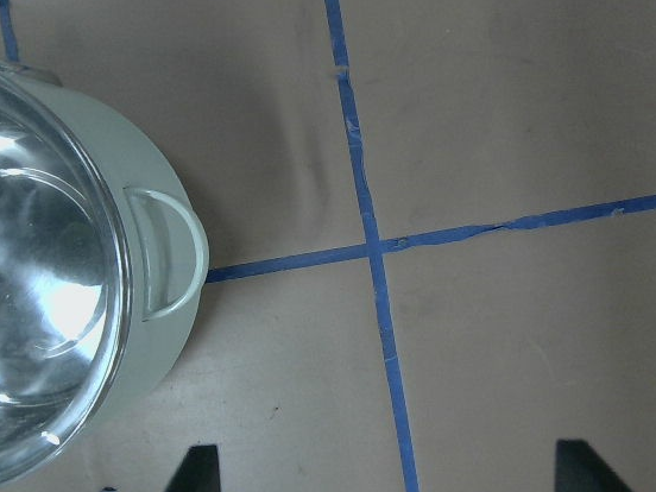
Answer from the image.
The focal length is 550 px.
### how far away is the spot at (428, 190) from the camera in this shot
39.7 centimeters.

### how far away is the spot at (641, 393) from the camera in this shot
39.3 centimeters.

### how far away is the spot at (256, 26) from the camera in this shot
40.0 centimeters.

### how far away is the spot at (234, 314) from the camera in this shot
41.6 centimeters.

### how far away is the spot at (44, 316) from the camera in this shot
38.3 centimeters.

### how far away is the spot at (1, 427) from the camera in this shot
35.4 centimeters.

